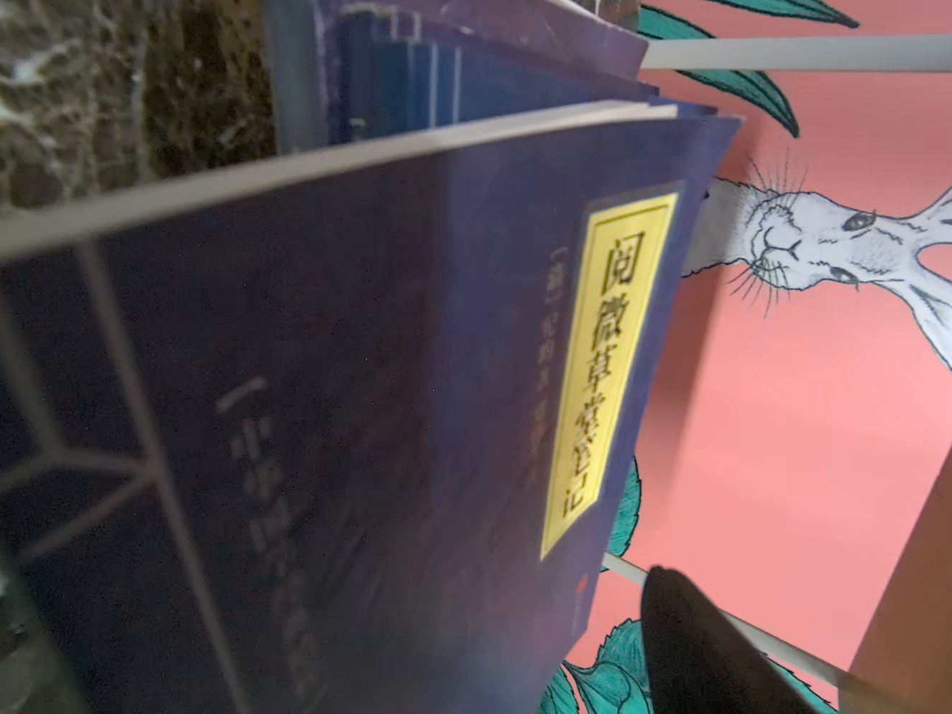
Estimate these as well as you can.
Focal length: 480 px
Looking down the gripper's axis, the fingertips are behind the thin white metal rod near (902,48) by 14.6 centimeters.
The horizontal offset in the image from the tool tip to the thin white metal rod near (902,48) is 17.3 centimeters to the right.
In the wrist camera frame, the gripper points at the thin white metal rod near (902,48) by going up.
